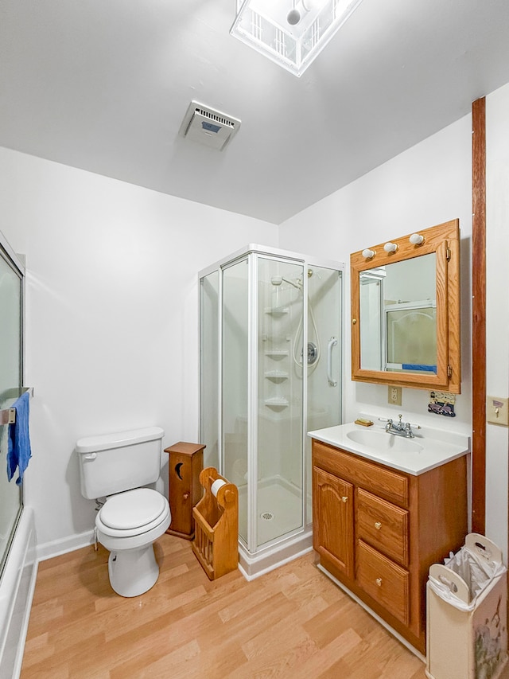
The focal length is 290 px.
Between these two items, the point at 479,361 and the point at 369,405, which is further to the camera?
the point at 369,405

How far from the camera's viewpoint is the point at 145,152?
1835mm

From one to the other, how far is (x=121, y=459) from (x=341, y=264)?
209 cm

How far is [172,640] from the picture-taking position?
1.37 meters

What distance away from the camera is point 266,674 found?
1.23 m

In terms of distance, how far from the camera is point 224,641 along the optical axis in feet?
4.49

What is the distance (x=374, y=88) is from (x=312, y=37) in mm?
430

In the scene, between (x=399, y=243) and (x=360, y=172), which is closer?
(x=399, y=243)

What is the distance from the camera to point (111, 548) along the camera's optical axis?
1.54 meters

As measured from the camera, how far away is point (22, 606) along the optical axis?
136 centimetres

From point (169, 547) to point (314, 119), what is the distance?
110 inches

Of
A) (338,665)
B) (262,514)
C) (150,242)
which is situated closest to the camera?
(338,665)

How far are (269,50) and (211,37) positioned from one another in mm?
244

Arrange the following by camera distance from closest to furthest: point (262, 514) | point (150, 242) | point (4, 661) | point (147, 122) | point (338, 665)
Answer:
1. point (4, 661)
2. point (338, 665)
3. point (147, 122)
4. point (262, 514)
5. point (150, 242)

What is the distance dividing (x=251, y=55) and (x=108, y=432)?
2283 millimetres

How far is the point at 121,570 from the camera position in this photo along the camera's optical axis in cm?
162

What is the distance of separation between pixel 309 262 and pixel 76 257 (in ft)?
5.29

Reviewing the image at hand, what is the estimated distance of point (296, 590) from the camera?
1.66 m

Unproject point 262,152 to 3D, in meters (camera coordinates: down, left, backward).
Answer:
(-1.17, -0.05, -1.84)

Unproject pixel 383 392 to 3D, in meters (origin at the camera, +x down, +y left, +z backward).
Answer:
(0.35, -0.85, -1.94)

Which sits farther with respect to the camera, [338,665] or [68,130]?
[68,130]

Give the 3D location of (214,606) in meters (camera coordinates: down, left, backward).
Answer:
(1.41, 0.21, -1.55)

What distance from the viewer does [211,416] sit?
7.72 ft
